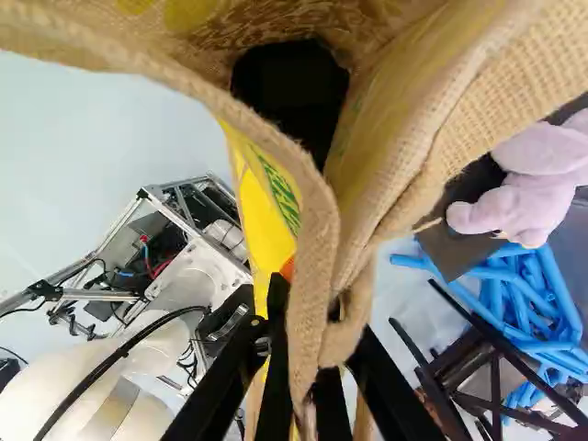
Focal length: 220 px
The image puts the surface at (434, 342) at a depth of 1548 millimetres.
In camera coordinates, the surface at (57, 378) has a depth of 260 millimetres.
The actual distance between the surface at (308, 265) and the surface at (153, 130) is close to 1296 millimetres.
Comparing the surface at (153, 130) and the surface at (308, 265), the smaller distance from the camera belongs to the surface at (308, 265).
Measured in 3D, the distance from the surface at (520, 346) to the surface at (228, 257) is 1734 millimetres.
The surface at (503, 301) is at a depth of 1354 millimetres.
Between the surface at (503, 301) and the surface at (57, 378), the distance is 1931 millimetres.
